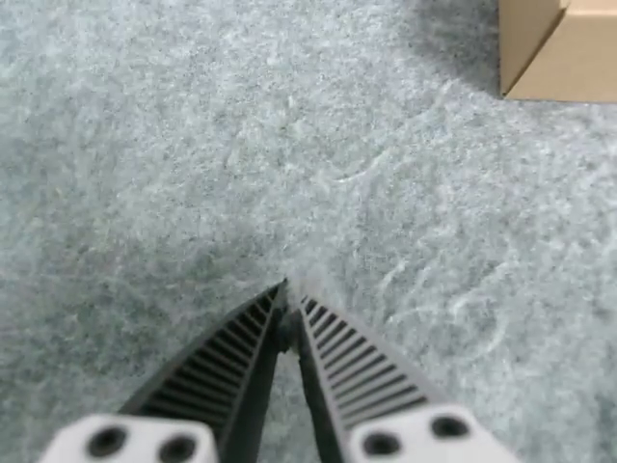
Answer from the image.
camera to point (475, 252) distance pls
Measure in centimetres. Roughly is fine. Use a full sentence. Seen from the camera, point (475, 252) lies at a depth of 16 centimeters.
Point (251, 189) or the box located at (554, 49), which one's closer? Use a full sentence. Looking at the box located at (554, 49) and point (251, 189), the camera sits closer to the box located at (554, 49).
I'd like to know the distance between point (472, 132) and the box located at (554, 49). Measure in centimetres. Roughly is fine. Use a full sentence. The actual distance between point (472, 132) and the box located at (554, 49) is close to 4 centimeters.
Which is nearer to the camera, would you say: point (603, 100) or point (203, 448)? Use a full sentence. Point (603, 100) and point (203, 448) differ in depth, and the closer of them is point (203, 448).
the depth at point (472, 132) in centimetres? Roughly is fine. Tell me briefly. The z-distance from the camera to point (472, 132) is 17 centimeters.
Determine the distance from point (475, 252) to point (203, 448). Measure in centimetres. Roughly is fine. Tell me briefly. The distance separating point (475, 252) and point (203, 448) is roughly 12 centimeters.
